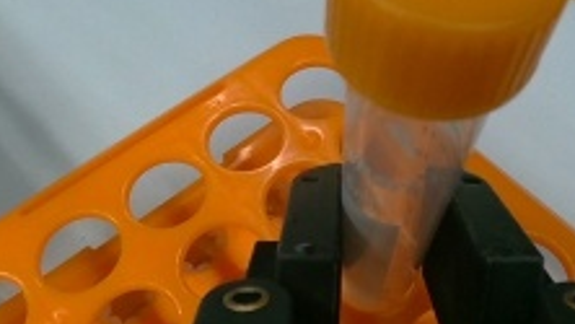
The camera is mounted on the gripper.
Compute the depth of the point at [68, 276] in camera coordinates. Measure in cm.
About 12.5 centimeters from the camera.
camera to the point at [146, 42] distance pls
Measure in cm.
The point at [146, 42] sits about 22.7 centimeters away.
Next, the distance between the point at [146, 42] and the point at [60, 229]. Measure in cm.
Roughly 11.7 centimeters in a straight line.
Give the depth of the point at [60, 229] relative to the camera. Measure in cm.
12.8 centimeters, roughly.
